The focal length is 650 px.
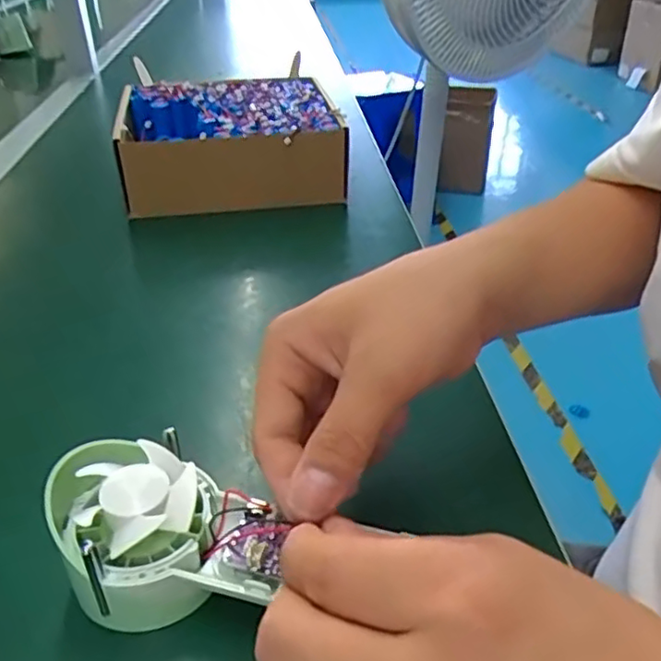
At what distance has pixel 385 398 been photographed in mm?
228

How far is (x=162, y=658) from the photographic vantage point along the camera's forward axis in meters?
0.24

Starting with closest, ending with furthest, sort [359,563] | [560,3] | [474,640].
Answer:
[474,640] < [359,563] < [560,3]

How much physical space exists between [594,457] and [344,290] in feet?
4.31

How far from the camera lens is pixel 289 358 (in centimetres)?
25.1

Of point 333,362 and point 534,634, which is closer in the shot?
point 534,634

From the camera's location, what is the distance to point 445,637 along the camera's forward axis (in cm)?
14.2

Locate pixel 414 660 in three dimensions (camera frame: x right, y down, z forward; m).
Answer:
(0.019, 0.074, 0.144)

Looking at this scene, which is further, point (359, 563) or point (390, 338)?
point (390, 338)

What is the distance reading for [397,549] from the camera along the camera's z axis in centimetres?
16.2

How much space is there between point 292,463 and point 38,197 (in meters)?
0.59

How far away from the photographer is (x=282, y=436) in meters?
0.25

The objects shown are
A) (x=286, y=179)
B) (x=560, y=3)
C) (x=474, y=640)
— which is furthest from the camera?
(x=560, y=3)

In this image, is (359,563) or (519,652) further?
(359,563)

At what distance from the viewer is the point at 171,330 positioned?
610 mm

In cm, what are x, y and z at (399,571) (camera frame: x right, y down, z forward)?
(1.7, 5.8, 15.6)

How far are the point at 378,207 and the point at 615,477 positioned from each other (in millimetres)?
1022

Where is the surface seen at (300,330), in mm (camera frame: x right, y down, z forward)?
(-12, 0, 252)

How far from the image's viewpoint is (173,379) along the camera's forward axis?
655 millimetres

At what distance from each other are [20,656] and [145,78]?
0.87m

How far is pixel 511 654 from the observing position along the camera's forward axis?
0.461ft

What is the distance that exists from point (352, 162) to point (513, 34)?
428 millimetres
